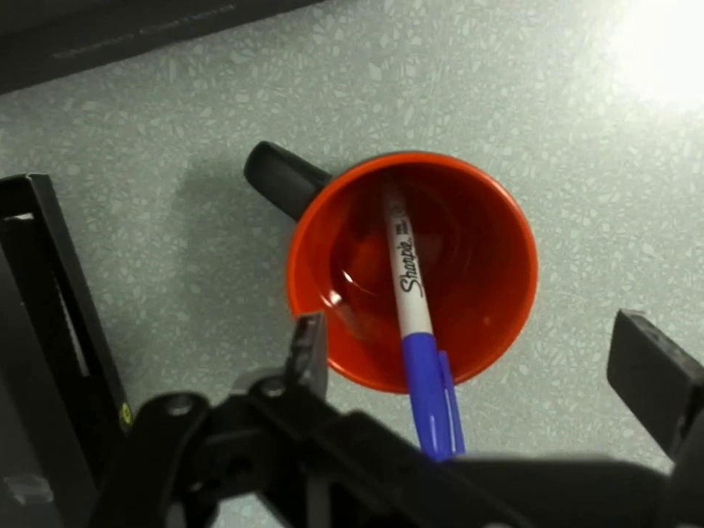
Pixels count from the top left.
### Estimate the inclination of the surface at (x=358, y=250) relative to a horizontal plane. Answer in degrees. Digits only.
10

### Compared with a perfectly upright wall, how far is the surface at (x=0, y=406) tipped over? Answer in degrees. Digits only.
80

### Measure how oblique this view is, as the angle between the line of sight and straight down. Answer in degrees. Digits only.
14

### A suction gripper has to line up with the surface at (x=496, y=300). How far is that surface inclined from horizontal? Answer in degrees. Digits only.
85

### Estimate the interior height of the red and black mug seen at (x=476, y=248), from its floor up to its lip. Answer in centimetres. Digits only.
7.9

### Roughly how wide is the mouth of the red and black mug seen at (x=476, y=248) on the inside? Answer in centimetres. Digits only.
8.3

